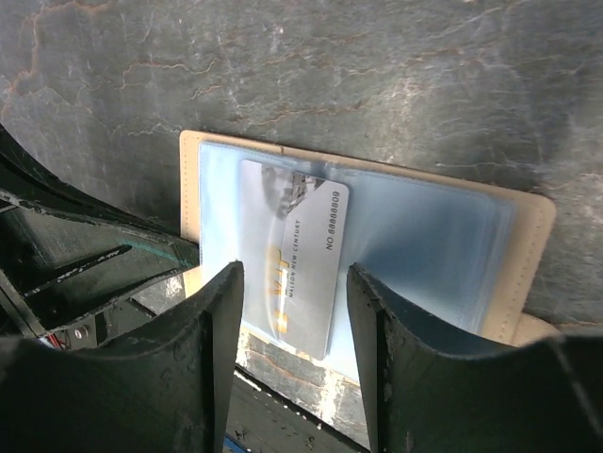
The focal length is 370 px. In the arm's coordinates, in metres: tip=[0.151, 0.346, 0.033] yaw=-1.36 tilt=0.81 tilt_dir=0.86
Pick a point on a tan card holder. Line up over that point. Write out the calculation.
Tan card holder: at (534, 219)
Where the gripper would land: (313, 259)
Gap right in the image ≈ 0.079 m
Gap up in the image ≈ 0.027 m
Image right, in the arm's axes = (cos(yaw), sin(yaw)) = (cos(-1.36), sin(-1.36)) = (0.209, -0.978)
Image up, in the arm's axes = (-sin(yaw), cos(yaw)) = (0.978, 0.209)
Move = gap right · image right + gap up · image up = 0.079 · (0.209, -0.978) + 0.027 · (0.978, 0.209) = (0.043, -0.072) m
Goal = tip + move = (0.151, 0.346) + (0.043, -0.072) = (0.194, 0.274) m
Length of the move = √(0.043² + (-0.072)²) = 0.084 m
Already lined up (within 0.02 m)? 0.084 ≥ 0.02, so no
